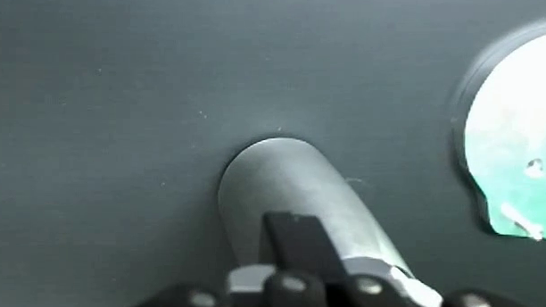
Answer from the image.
Operator: Checking: how far is pixel (543, 269) from my camera right now in mm? Format: JSON
Robot: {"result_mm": 606}
Operator: What distance is pixel (487, 63) from the camera at in mm? Format: JSON
Robot: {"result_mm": 533}
Operator: Which has the larger distance to the camera, pixel (15, 187) or pixel (339, 281)? Format: JSON
Robot: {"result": "pixel (15, 187)"}
Operator: From the camera's point of view, is pixel (305, 291) more than 300 mm away? Format: JSON
Robot: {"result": false}
Operator: How far is pixel (305, 291) located from pixel (339, 281) in mm? Format: JSON
Robot: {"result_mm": 11}
Operator: the depth at pixel (368, 165) in mm? Format: JSON
Robot: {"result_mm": 542}
Operator: How far back from the lens is pixel (4, 31) in mm? Format: JSON
Robot: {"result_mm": 452}
